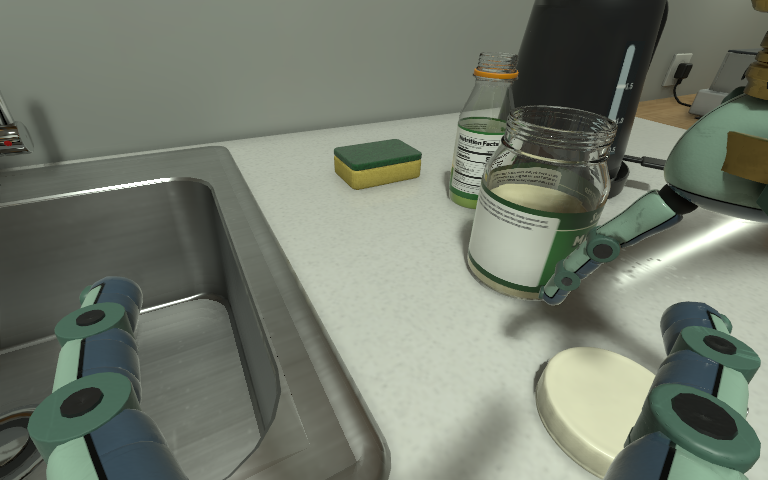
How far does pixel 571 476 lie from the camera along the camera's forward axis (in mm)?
172

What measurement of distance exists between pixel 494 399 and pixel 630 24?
1.187ft

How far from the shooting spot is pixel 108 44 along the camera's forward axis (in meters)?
0.437

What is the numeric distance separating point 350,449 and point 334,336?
75 millimetres

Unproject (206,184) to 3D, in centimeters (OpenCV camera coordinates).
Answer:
(-20.8, -6.5, 42.6)

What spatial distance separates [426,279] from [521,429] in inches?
5.01

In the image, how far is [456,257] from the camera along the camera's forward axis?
0.318m

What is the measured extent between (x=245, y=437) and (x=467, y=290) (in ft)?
0.850

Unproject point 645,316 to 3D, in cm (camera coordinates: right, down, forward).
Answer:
(19.0, 5.6, 26.3)

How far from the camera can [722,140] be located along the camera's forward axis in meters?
0.118

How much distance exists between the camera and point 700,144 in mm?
123

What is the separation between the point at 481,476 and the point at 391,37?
619 millimetres

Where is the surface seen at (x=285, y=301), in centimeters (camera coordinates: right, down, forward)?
(-7.1, 4.4, 26.2)

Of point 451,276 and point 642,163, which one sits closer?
point 451,276

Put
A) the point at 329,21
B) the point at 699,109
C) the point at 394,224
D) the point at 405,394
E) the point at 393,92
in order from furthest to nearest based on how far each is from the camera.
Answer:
1. the point at 699,109
2. the point at 393,92
3. the point at 329,21
4. the point at 394,224
5. the point at 405,394

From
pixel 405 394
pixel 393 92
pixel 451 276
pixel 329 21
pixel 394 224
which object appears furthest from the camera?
pixel 393 92

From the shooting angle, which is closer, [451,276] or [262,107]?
[451,276]

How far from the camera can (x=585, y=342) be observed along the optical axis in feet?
0.792

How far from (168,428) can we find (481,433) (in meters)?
0.322

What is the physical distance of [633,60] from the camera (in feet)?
1.162

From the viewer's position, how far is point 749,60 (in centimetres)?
79.7

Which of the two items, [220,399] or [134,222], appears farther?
[134,222]

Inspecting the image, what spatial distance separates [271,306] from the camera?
257 millimetres
